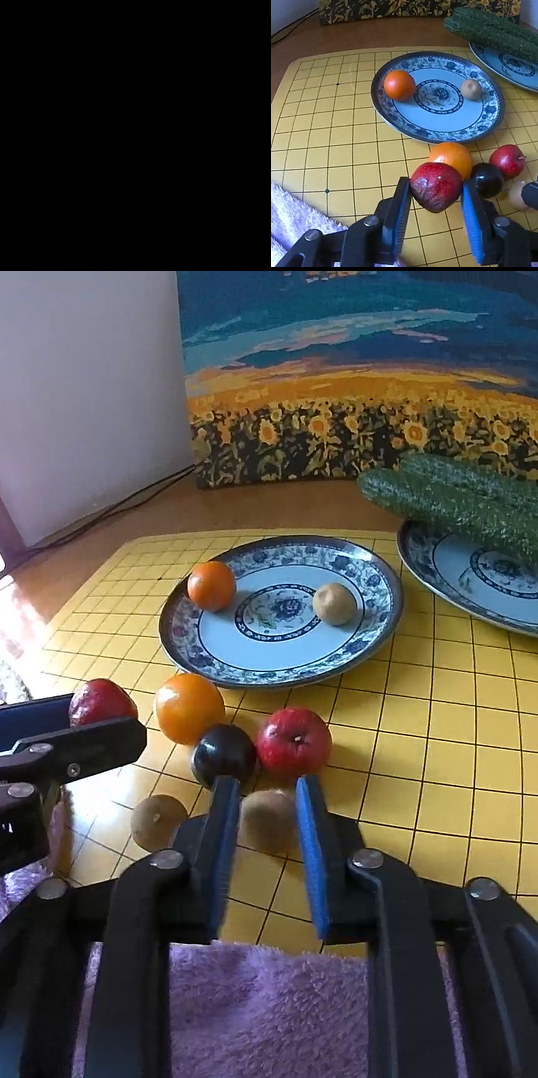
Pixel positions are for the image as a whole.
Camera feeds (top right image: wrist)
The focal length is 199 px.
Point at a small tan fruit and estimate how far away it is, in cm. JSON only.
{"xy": [470, 88], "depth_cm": 20.9}
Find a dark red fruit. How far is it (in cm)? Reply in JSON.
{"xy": [436, 186], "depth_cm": 10.5}
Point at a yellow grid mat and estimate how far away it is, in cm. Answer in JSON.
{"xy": [320, 122], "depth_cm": 18.1}
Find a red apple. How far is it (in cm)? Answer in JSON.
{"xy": [507, 161], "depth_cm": 15.4}
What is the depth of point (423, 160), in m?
0.174
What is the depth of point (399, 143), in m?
0.181
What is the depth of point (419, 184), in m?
0.107
